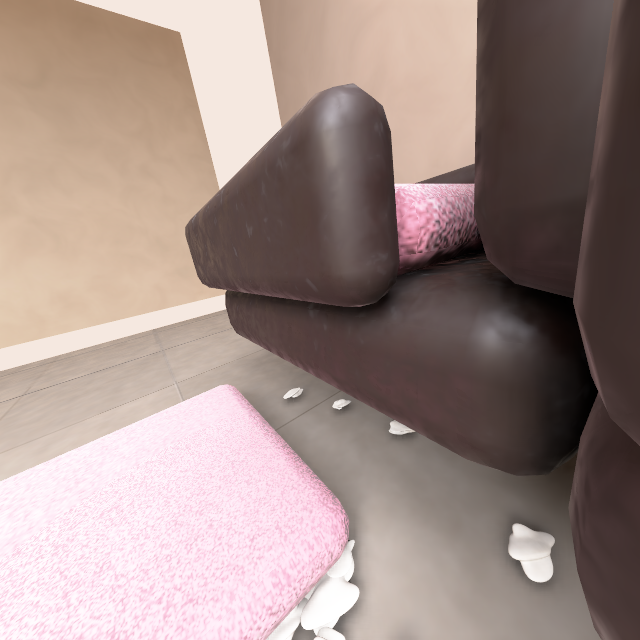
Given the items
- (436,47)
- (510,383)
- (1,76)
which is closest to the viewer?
(510,383)

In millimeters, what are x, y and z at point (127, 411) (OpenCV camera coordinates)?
(-700, 333, 900)

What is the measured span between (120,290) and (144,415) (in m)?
2.792

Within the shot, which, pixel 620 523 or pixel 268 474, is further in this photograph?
pixel 268 474

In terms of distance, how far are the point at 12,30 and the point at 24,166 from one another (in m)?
1.143

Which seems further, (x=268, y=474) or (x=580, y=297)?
(x=268, y=474)

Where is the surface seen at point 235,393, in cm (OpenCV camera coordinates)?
(-25.0, 21.7, 73.3)

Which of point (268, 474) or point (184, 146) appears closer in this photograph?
point (268, 474)

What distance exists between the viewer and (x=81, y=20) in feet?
8.065

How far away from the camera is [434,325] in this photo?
25.0cm

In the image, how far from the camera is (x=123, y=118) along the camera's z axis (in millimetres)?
2736

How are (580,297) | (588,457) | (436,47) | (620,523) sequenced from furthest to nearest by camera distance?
(436,47) > (588,457) > (620,523) > (580,297)

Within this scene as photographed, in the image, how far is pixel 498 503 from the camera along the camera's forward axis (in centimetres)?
41.7

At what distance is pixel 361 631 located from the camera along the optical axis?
12.05 inches

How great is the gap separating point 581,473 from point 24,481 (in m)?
0.895

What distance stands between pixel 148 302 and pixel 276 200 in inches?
138.09

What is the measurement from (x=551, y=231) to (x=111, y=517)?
0.671 meters

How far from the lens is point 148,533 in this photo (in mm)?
373

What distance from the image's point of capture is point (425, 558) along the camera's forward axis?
363mm

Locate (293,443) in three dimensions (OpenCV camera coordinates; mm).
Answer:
(-66, 310, 621)

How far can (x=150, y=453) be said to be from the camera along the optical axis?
0.539 metres

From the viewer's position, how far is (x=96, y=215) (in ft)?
8.906

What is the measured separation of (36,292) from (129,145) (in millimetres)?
1865
